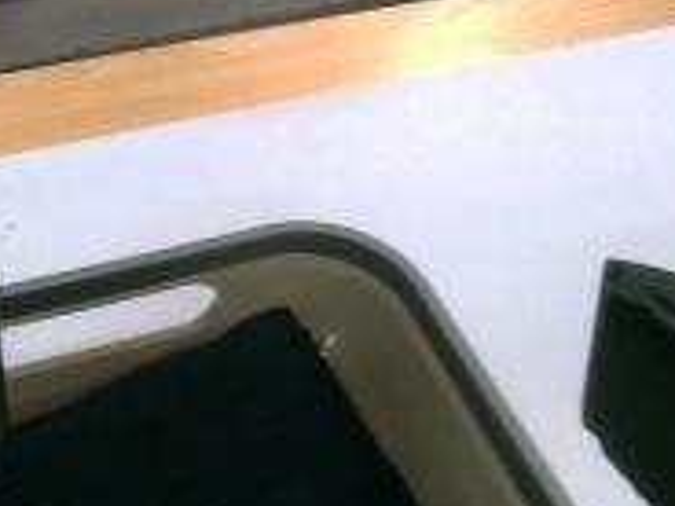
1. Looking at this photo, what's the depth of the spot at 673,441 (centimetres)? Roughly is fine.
Depth: 9 cm.
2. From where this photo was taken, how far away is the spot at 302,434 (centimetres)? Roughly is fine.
The camera is 24 cm from the spot at 302,434.
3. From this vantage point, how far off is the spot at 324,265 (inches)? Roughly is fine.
Close to 10 in.
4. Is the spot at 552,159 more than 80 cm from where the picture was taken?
no
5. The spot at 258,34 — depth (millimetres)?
The camera is 507 mm from the spot at 258,34.
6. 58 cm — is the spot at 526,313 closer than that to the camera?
yes
